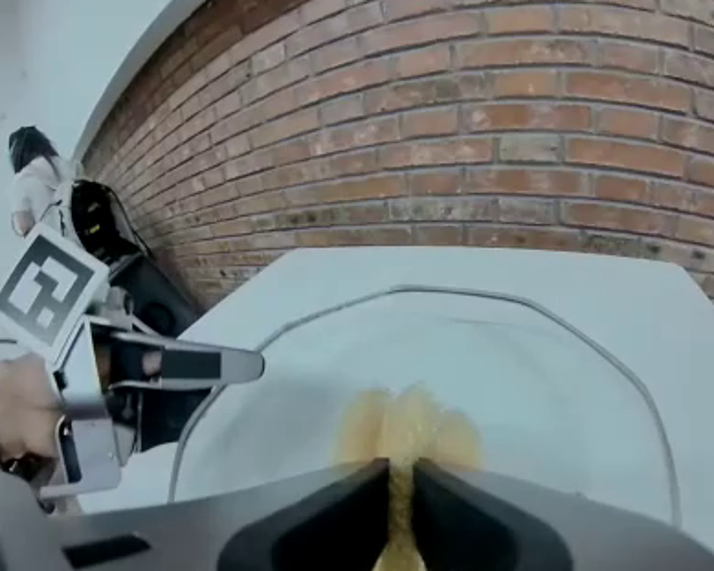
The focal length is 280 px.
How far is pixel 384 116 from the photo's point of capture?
549 millimetres

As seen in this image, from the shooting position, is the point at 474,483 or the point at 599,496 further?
the point at 599,496

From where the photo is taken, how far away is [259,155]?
2.503ft

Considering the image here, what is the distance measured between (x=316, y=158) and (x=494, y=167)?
41.9cm

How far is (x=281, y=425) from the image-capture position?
0.259 meters

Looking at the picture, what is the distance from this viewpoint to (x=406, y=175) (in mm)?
590

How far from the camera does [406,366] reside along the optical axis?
0.284 m

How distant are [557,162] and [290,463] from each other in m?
0.619

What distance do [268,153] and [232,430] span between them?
0.710 meters

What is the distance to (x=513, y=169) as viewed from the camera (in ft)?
1.556

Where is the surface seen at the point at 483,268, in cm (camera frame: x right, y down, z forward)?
(20.1, -3.0, 41.7)

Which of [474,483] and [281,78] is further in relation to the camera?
[281,78]

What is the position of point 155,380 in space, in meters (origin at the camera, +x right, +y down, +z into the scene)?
(-0.137, 0.059, 0.162)

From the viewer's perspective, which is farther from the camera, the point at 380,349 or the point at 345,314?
the point at 345,314

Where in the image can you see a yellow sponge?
(406, 428)

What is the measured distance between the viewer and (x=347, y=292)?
45.2 cm

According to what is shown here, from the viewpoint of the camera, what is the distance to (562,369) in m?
0.220

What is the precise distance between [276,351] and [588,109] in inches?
25.37
